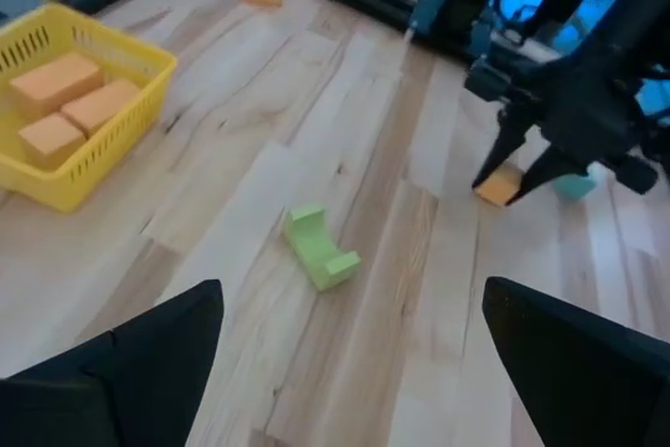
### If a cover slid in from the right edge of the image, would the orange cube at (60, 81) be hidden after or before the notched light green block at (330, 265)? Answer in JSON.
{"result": "after"}

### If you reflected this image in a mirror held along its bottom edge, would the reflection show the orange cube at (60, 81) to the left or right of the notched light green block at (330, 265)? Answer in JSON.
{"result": "left"}

